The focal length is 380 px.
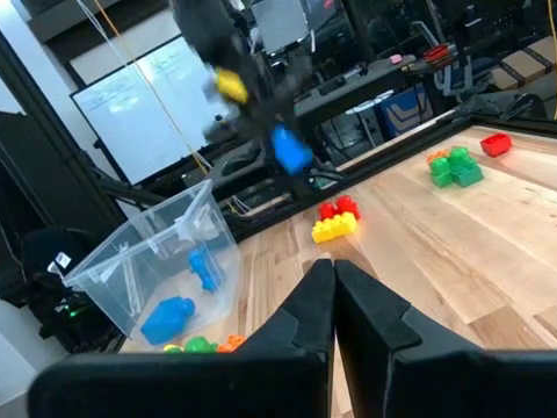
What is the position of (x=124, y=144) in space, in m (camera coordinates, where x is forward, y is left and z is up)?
(3.486, 1.385, 0.584)

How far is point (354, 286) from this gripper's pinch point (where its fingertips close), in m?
0.02

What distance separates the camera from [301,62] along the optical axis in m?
0.52

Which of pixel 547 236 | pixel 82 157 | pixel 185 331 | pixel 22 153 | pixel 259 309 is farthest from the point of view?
pixel 22 153

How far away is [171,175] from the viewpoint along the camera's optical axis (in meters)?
3.56

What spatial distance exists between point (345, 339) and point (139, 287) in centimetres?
47.8

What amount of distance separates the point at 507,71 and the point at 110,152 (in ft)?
12.11

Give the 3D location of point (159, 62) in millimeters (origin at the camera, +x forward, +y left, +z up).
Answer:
(3400, 1051, 1305)

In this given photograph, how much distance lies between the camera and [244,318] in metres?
0.49

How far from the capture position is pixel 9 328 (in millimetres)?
2383

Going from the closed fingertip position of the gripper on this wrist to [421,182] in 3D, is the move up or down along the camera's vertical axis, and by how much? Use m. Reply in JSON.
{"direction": "up", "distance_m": 0.061}

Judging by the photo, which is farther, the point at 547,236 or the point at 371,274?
the point at 371,274

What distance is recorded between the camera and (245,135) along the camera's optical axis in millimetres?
539

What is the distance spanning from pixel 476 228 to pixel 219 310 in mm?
350

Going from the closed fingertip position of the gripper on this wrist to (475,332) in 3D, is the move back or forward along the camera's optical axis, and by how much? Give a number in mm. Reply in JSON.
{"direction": "forward", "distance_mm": 187}

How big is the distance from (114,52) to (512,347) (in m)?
3.86

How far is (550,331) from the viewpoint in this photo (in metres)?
0.26

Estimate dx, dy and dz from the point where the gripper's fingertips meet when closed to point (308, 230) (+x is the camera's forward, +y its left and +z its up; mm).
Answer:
(551, -36, -19)

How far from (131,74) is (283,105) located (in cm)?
330.4

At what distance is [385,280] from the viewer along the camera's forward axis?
41.8cm

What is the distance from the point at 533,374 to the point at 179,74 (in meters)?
3.72

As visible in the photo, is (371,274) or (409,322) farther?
(371,274)

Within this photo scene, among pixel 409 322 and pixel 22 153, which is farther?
pixel 22 153

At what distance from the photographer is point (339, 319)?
8.9 cm

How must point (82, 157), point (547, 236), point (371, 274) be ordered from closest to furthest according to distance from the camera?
point (547, 236) < point (371, 274) < point (82, 157)

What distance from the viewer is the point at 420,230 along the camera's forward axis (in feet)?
1.56

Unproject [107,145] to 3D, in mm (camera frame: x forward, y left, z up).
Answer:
(3475, 1535, 570)
